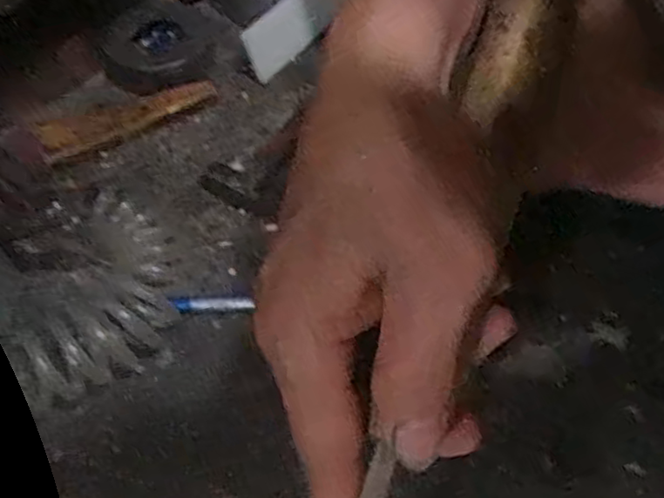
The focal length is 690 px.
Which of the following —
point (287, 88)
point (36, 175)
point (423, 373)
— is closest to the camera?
point (423, 373)

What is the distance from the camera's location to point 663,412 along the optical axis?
460 millimetres

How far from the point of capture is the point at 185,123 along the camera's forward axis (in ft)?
2.12

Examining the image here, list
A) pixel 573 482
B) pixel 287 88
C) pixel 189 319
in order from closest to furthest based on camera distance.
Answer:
pixel 573 482
pixel 189 319
pixel 287 88

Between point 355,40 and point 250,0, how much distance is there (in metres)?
0.58

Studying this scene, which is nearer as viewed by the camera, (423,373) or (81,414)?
(423,373)

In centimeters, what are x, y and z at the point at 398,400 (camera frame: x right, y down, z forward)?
(1.9, 4.3, 19.5)

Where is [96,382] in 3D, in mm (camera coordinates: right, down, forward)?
(-164, 93, 477)

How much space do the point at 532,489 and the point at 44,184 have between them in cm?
44.9

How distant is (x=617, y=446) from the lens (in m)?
0.45

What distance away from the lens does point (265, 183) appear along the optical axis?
57.5cm

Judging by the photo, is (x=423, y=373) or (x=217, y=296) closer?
(x=423, y=373)

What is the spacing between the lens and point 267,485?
0.45 meters

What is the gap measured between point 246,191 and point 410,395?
0.40 meters

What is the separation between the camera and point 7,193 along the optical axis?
564 millimetres

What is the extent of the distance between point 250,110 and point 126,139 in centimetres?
11.9

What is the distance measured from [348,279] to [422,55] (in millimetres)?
73

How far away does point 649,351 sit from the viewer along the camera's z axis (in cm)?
48.9

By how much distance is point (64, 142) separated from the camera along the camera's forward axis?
0.62 m

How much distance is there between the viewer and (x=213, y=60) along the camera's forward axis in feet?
2.28

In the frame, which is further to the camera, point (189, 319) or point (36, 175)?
point (36, 175)

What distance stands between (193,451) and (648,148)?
1.220 feet

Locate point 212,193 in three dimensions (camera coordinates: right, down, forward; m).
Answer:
(-0.102, -0.047, 0.586)
